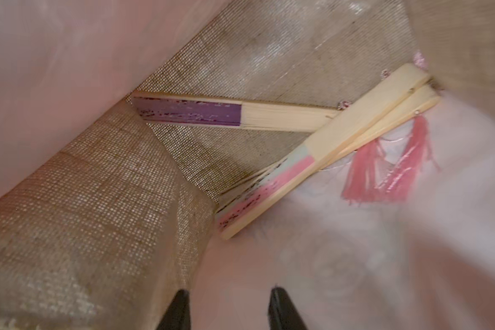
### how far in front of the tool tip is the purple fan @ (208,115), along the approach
Approximately 18.8 centimetres

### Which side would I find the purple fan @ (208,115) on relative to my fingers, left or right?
Left

